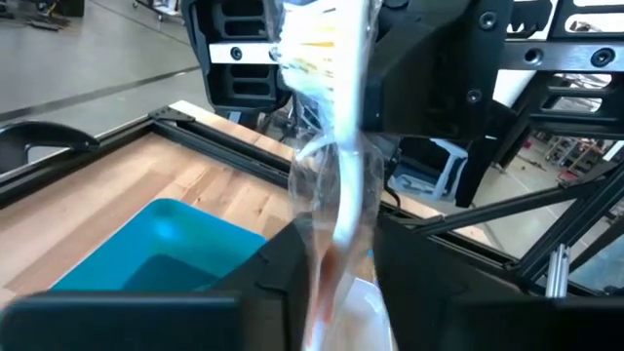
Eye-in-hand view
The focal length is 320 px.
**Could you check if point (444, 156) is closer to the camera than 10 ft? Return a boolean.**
true

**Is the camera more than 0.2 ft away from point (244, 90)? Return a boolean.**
true

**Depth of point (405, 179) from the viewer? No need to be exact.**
7 ft

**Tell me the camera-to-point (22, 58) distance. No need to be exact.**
8 ft

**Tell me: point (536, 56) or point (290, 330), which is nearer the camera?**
point (290, 330)

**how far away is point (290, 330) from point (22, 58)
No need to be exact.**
11 ft

